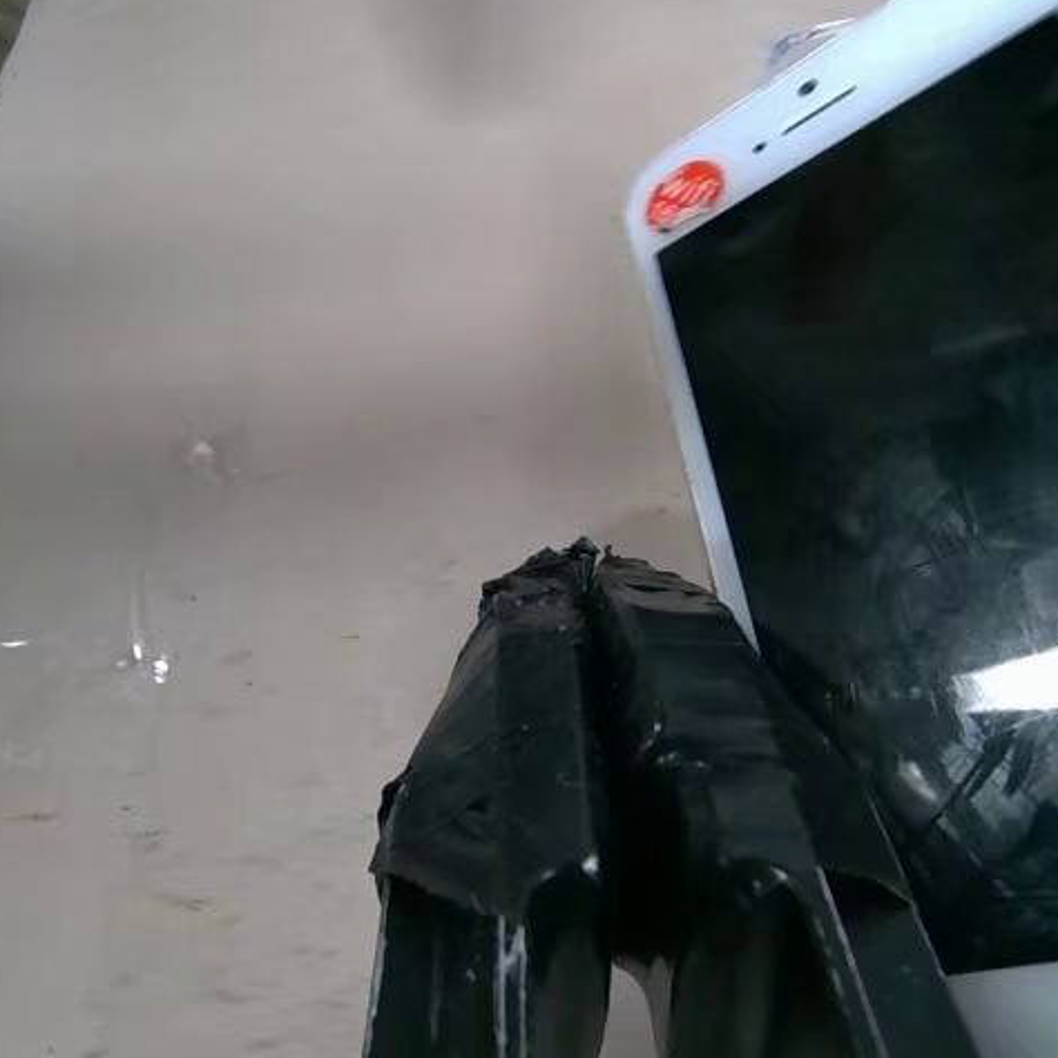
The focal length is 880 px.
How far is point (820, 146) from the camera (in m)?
0.107
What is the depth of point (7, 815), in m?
0.110
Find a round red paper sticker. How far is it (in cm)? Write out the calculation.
Pixel: (693, 188)
Edge pixels: (645, 213), (721, 175)
Span in pixels = √((721 - 645)² + (213 - 175)²) = 85 px
Real span ≈ 1.1 cm
Depth = focal length · real span / span in pixels = 880 · 1.1 / 85 = 11.4 cm
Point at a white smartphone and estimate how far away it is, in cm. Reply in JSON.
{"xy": [1034, 405], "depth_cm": 8.1}
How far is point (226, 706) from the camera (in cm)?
11.1
